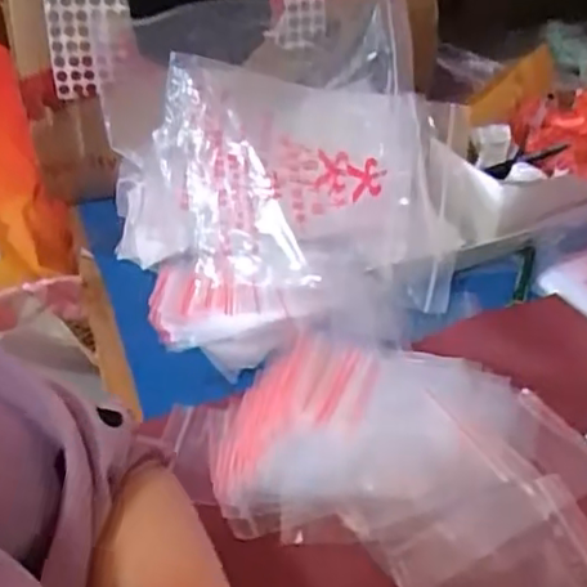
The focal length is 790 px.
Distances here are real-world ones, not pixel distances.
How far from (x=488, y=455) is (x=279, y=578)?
15.8 centimetres

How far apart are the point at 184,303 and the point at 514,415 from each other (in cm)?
26.6

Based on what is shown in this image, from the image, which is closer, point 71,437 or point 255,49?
point 71,437

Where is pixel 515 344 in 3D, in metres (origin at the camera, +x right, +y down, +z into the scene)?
(0.164, 0.038, 0.584)

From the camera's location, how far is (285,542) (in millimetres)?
470

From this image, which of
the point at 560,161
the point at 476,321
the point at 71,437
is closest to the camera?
the point at 71,437

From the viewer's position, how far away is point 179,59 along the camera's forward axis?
2.237ft

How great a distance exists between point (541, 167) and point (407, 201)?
131 mm

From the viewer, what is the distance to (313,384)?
55.6cm

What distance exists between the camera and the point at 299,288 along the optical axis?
624 mm

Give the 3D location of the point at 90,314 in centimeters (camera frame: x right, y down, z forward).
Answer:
(-17.3, 1.8, 68.1)

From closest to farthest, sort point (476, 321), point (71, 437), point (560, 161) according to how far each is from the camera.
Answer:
point (71, 437)
point (476, 321)
point (560, 161)

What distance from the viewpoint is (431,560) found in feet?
1.484

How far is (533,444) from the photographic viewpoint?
518mm

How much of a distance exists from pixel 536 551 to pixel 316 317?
0.784ft

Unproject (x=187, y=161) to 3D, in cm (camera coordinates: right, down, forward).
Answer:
(-9.0, -11.1, 67.5)

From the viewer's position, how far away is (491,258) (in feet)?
2.245

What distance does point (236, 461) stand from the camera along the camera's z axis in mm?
507

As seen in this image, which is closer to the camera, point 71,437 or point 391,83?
point 71,437

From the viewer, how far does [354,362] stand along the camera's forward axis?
57.7cm

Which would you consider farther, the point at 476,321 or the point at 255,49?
the point at 255,49

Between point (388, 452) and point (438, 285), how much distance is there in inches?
6.90

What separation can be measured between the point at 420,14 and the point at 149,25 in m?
0.256
